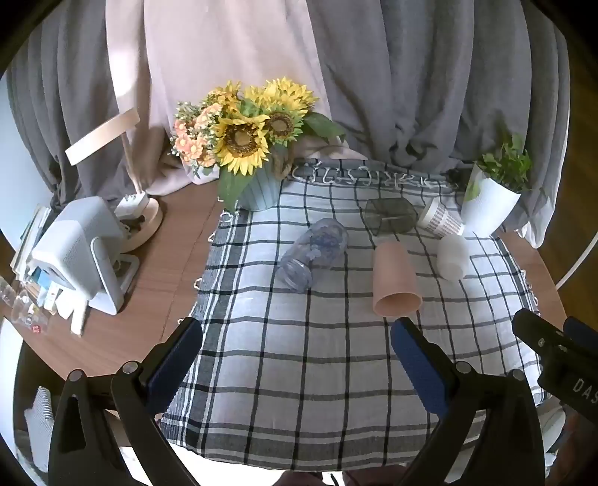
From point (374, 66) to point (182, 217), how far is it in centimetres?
55.3

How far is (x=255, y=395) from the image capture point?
260 mm

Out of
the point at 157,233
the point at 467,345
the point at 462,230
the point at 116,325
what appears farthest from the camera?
the point at 157,233

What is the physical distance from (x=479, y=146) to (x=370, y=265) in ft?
1.632

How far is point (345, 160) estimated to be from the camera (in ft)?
1.814

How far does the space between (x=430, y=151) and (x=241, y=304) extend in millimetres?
548

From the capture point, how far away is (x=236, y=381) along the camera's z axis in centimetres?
27.1

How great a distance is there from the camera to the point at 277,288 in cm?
36.9

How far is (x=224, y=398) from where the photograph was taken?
0.833ft

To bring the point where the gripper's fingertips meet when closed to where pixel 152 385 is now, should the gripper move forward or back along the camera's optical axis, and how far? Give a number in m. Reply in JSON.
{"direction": "back", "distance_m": 0.073}

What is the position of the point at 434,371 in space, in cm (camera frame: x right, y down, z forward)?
(4.9, 4.2, 6.3)

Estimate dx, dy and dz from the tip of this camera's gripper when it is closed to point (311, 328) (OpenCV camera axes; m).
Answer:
(0.022, 0.075, 0.193)

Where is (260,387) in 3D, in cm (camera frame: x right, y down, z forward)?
(-4.7, 17.8, 26.7)

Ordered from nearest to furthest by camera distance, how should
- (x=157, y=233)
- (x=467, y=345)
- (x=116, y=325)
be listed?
(x=467, y=345), (x=116, y=325), (x=157, y=233)

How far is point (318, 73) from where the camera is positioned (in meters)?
0.422

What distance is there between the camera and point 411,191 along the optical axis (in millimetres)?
539

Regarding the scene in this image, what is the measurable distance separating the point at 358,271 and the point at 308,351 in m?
0.164

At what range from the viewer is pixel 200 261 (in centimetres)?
41.7

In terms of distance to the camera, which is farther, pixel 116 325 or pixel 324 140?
pixel 324 140

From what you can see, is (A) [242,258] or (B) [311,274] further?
(A) [242,258]

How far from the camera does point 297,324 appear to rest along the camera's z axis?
1.078ft

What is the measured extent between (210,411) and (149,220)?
429mm

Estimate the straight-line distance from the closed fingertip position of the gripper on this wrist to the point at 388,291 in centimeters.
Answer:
20.3

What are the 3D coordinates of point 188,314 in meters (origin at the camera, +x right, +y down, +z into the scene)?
(-0.176, 0.100, 0.339)

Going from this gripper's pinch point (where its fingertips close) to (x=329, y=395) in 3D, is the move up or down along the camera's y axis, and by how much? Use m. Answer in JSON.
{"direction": "down", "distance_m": 0.151}

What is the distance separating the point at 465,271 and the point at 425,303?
0.099 metres

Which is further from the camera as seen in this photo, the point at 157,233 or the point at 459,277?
the point at 157,233
